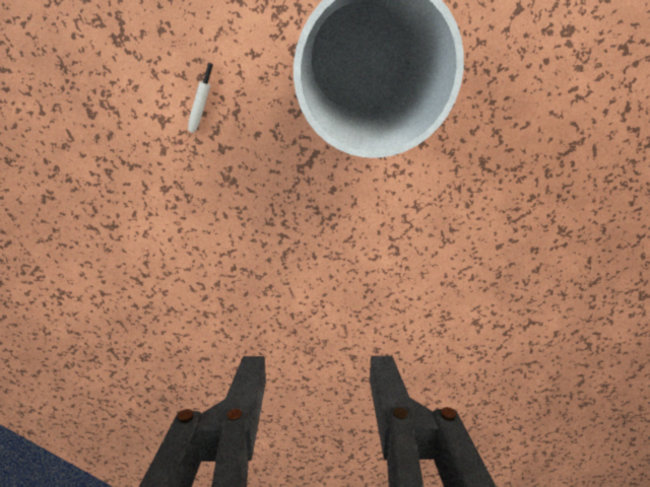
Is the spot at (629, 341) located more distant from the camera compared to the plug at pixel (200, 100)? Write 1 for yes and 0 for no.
1
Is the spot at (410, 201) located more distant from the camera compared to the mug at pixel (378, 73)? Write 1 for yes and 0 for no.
1
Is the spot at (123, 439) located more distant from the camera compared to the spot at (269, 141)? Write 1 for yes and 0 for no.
1
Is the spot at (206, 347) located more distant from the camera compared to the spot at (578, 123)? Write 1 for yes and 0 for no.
1
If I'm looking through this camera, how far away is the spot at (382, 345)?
392 millimeters
